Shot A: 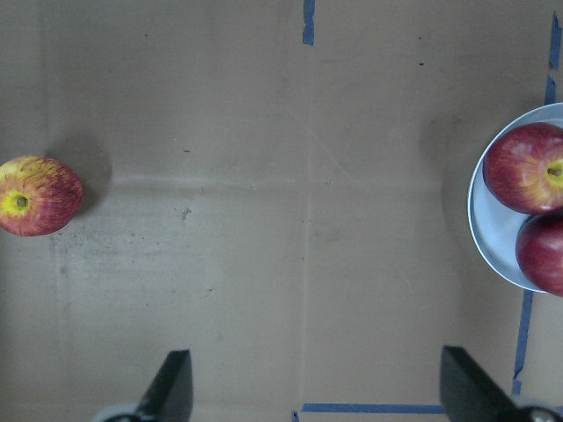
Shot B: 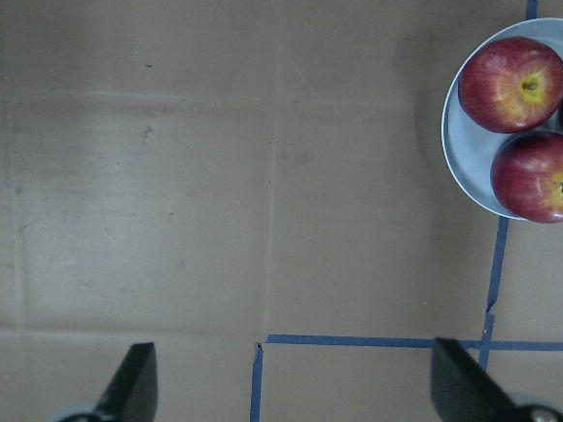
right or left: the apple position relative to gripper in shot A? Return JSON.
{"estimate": "left"}
